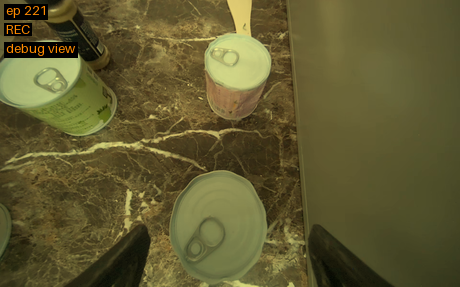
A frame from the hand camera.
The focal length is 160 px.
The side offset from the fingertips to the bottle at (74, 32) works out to 174 mm to the left.
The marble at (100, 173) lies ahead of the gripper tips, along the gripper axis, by 94 mm.
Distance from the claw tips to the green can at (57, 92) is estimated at 195 mm.
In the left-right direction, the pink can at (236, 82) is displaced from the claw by 12 mm to the right.
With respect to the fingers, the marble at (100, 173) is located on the left.
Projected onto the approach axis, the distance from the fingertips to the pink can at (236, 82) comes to 120 mm.
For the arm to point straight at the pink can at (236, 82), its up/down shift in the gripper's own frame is 66 mm up.
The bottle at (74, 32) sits 186 mm from the camera.
